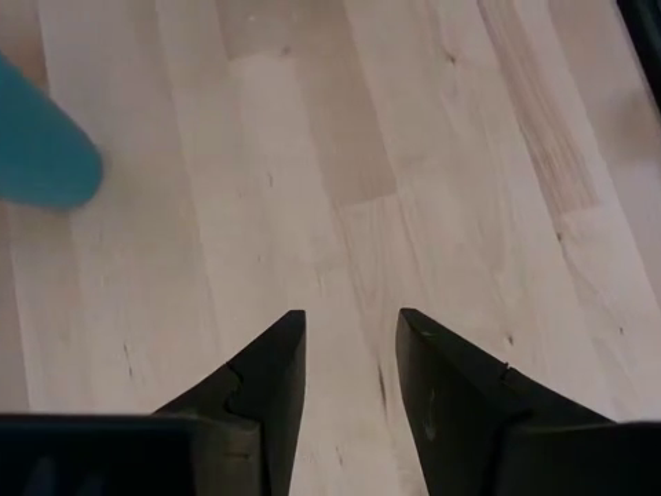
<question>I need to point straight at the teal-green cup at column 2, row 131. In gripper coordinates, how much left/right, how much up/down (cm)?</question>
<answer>Move the gripper 16.2 cm left and 3.8 cm up.</answer>
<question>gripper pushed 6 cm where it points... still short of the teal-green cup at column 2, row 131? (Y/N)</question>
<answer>Y.</answer>
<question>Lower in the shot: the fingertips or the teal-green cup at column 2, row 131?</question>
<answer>In the shot, the fingertips appear lower than the teal-green cup at column 2, row 131.</answer>
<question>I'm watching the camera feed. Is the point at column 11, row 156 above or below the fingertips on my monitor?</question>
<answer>The point at column 11, row 156 appears above the fingertips in the photo.</answer>
